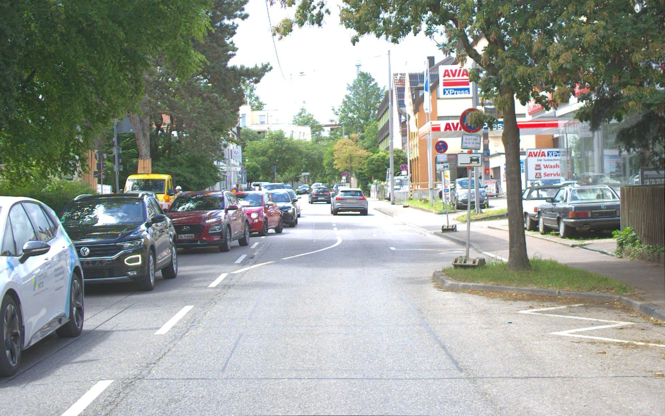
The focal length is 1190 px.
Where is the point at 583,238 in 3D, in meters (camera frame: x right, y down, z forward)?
(6.28, 0.85, 29.40)

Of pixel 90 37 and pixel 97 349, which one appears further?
pixel 90 37

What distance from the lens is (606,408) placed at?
321 inches

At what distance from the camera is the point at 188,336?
1207 cm

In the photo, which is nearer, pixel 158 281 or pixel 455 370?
pixel 455 370

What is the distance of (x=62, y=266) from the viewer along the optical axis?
1172 cm

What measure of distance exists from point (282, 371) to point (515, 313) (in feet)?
17.3

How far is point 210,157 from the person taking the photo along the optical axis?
77384 mm

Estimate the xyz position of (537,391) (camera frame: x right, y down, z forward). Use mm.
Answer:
(1521, 1369, 8734)

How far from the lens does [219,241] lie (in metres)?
29.5

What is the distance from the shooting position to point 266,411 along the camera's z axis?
26.3 feet

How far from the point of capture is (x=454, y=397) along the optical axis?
8573mm

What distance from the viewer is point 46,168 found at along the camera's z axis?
4104 centimetres

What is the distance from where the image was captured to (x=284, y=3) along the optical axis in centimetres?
1986

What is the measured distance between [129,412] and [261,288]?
9767mm

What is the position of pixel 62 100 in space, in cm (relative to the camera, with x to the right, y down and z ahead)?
(-758, -291, 3360)

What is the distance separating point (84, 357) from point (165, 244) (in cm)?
829

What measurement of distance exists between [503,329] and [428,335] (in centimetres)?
98

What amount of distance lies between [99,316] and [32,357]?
148 inches

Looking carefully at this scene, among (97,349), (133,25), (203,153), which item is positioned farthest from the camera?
(203,153)

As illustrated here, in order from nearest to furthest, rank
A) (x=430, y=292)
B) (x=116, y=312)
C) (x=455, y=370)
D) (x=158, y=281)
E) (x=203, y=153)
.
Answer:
(x=455, y=370), (x=116, y=312), (x=430, y=292), (x=158, y=281), (x=203, y=153)

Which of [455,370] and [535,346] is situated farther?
[535,346]

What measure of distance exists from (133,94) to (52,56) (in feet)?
15.2
